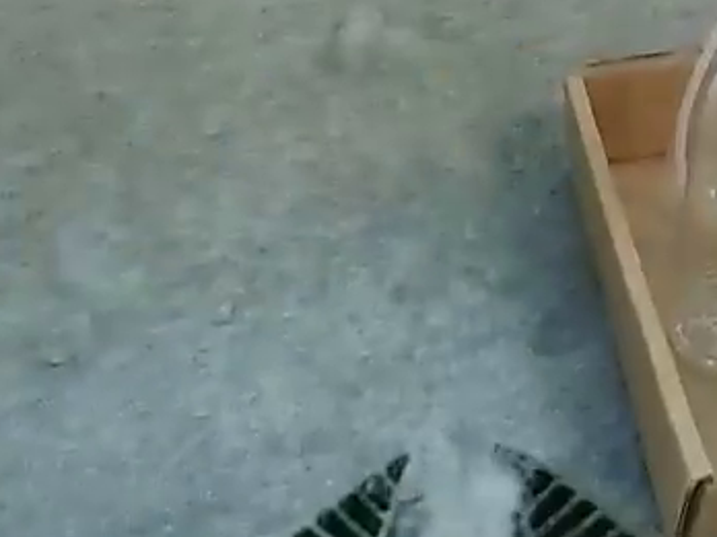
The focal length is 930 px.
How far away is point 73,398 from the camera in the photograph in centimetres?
29.3

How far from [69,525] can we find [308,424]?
0.228ft

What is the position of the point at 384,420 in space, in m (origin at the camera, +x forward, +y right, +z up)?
(0.272, 0.007, -0.045)

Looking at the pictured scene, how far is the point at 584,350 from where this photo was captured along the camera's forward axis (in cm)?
27.7

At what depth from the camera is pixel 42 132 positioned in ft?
1.233

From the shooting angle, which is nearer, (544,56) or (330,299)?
(330,299)

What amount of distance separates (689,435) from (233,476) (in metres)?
0.128

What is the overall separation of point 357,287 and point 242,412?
0.185 ft

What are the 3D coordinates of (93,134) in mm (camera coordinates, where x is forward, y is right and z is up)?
(372, -98, 50)

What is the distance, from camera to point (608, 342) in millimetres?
277

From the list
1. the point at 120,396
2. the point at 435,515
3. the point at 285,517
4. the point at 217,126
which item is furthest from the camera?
the point at 217,126

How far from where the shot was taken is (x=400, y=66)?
37.6cm

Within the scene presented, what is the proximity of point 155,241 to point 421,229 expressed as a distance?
9.1cm

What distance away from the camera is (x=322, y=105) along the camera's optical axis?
0.367 metres

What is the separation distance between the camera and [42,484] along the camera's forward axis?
27.5 cm

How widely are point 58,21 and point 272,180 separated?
0.143 m

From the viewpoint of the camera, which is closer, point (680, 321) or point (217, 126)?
point (680, 321)

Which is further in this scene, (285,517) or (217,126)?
(217,126)

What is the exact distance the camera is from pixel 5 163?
1.204 ft

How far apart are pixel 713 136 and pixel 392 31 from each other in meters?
0.194

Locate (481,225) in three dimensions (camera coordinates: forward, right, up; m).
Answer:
(0.316, 0.042, 0.015)

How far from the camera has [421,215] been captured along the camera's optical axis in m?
0.323

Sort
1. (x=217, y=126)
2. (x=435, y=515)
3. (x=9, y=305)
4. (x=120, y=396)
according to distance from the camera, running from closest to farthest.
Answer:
(x=435, y=515), (x=120, y=396), (x=9, y=305), (x=217, y=126)
